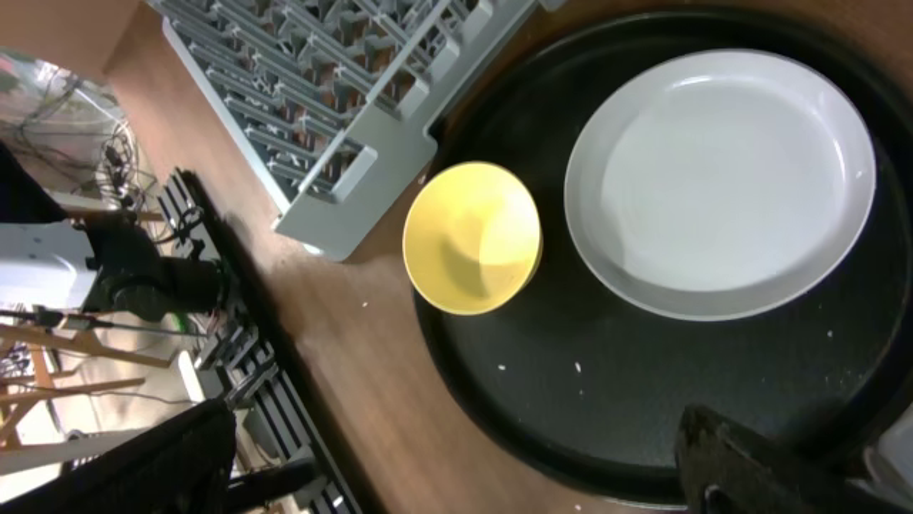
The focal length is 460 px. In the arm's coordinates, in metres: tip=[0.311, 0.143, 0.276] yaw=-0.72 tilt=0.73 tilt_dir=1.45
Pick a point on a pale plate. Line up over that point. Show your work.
Pale plate: pixel (721, 183)
Going straight down, the gripper lands at: (625, 355)
Offset right in the image ≈ 0.071 m
Offset up in the image ≈ 0.122 m
Image right, in the arm's axes = (cos(yaw), sin(yaw)) = (cos(-0.72), sin(-0.72)) = (0.752, -0.659)
Image up, in the arm's axes = (-sin(yaw), cos(yaw)) = (0.659, 0.752)
Move = offset right × image right + offset up × image up = 0.071 × (0.752, -0.659) + 0.122 × (0.659, 0.752) = (0.134, 0.045) m
Goal = tip + move = (0.311, 0.143) + (0.134, 0.045) = (0.445, 0.188) m
Length of the move = √(0.134² + 0.045²) = 0.141 m
Already lined up (within 0.02 m)? 0.141 ≥ 0.02, so no
